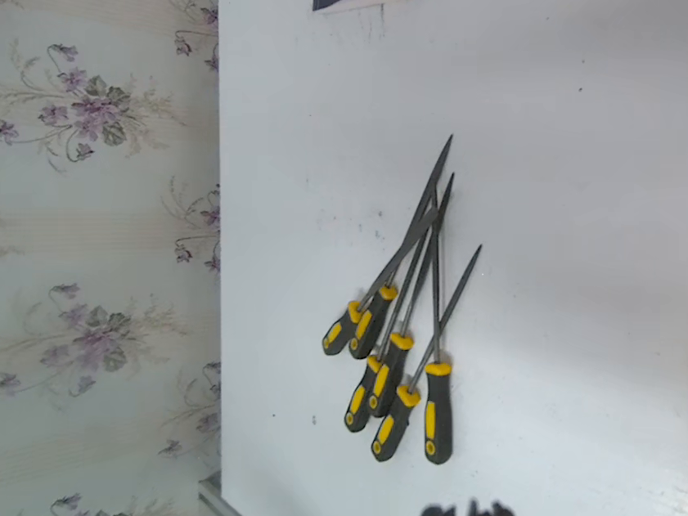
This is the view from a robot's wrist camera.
Tell me how far it is between the point at (479, 212) and the point at (247, 64). [inches]

Approx. 13.6 inches.

Which lies at a shorter distance from the camera: the point at (91, 18) or the point at (352, 41)?

The point at (352, 41).

What's the distance from my viewpoint to the point at (247, 64) (inches)?

Approx. 22.8 inches.

Camera distance of the point at (45, 467) (inches)?

Approx. 26.5 inches.

